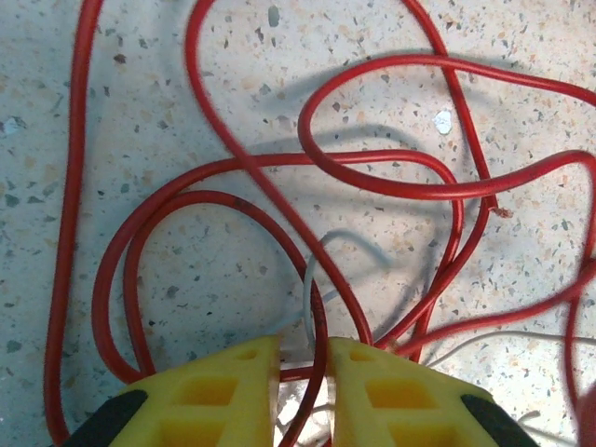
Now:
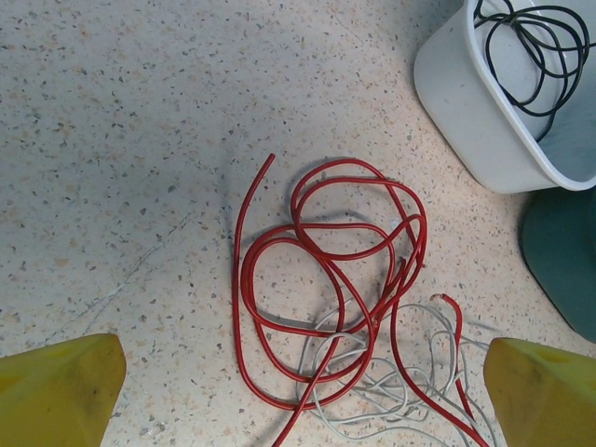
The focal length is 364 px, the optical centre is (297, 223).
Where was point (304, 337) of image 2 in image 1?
hidden
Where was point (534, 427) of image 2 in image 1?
on the gripper
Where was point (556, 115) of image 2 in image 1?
out of view
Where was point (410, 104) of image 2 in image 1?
out of view
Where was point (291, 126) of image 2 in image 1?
out of view
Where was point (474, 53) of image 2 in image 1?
out of view
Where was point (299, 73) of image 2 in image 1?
out of view
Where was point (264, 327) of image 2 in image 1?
hidden
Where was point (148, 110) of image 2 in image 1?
out of view
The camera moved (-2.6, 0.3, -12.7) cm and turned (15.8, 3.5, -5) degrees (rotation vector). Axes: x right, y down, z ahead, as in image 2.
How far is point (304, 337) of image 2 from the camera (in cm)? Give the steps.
Match in image 1: hidden, so can't triangulate
Depth ≈ 21.1 cm
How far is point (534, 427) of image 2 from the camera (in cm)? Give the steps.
Match in image 1: it moves with the camera, so can't triangulate
Depth ≈ 7.5 cm
